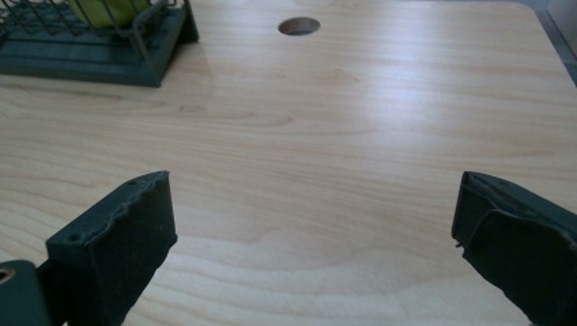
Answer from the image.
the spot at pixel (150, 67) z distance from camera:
10.9 inches
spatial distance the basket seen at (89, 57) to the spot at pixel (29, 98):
2.8 inches
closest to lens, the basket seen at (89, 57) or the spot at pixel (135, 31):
the spot at pixel (135, 31)
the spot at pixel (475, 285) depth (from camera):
5.7 inches
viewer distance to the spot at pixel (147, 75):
10.9 inches
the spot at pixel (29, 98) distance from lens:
11.5 inches
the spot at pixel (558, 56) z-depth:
10.3 inches
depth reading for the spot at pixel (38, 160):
9.1 inches
